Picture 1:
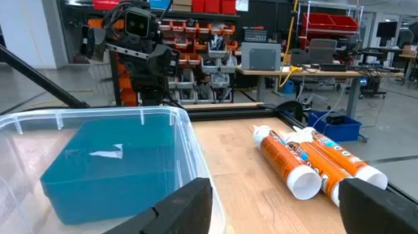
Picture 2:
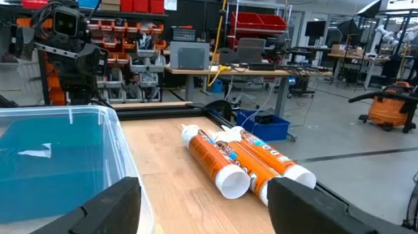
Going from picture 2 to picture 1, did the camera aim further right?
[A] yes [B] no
[B]
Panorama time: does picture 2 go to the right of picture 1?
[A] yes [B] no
[A]
